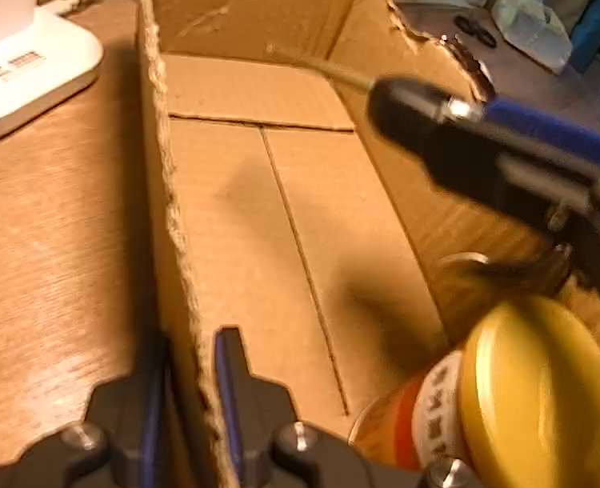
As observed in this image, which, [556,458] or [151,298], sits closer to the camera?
[556,458]

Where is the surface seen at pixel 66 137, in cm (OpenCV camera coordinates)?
(-9.4, -4.4, 18.1)

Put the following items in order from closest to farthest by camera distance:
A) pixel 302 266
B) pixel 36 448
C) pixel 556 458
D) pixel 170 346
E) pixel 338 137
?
1. pixel 36 448
2. pixel 556 458
3. pixel 170 346
4. pixel 302 266
5. pixel 338 137

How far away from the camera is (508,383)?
0.318ft

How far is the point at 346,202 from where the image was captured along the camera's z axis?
0.710ft

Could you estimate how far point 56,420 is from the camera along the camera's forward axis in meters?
0.116

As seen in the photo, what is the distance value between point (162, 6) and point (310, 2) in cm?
7.9

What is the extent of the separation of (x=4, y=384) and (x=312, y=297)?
10.9 cm

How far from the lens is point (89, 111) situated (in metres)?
0.195

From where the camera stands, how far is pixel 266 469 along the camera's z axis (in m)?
0.076

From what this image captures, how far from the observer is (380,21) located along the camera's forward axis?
9.14 inches

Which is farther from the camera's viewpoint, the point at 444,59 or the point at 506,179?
the point at 444,59

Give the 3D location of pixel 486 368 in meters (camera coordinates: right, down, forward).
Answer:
(0.041, 0.026, 0.097)

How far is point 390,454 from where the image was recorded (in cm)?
11.9

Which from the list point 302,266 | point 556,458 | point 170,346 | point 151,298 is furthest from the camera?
point 302,266

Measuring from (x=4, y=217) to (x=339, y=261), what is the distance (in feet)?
0.415

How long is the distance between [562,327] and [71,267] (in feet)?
0.483

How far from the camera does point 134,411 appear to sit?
85 mm

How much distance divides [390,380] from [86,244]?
0.116 metres

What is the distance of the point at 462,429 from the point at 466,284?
0.329 ft

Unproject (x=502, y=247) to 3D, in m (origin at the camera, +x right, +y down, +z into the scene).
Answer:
(0.076, 0.002, 0.173)

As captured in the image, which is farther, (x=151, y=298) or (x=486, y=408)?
(x=151, y=298)

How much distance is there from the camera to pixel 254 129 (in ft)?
0.738
